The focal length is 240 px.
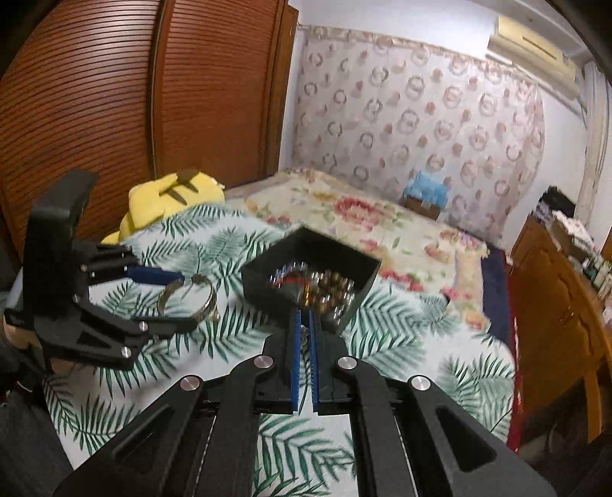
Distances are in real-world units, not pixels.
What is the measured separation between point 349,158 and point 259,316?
206.1 cm

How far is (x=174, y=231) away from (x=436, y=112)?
2.022 meters

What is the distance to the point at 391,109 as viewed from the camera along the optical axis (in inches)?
63.15

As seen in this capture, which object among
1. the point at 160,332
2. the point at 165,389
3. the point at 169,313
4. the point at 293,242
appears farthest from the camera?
the point at 293,242

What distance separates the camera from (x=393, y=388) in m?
0.069

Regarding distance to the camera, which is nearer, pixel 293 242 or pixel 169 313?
pixel 169 313

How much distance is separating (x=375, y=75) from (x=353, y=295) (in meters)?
2.078

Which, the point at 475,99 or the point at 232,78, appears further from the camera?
the point at 475,99

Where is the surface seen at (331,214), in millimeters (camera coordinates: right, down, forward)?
(130, -214, 1139)

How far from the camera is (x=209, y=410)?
61 millimetres

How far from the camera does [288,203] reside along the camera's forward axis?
113.9 cm

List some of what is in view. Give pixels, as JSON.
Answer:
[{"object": "bangle", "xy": [191, 296]}, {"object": "wooden wardrobe", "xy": [114, 95]}]

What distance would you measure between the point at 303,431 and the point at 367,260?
0.722ft

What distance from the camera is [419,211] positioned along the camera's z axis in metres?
1.692

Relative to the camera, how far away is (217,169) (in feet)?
3.594

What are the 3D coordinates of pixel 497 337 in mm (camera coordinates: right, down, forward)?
(681, 281, 588)

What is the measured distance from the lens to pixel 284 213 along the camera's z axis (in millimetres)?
1061

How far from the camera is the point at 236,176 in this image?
1242mm
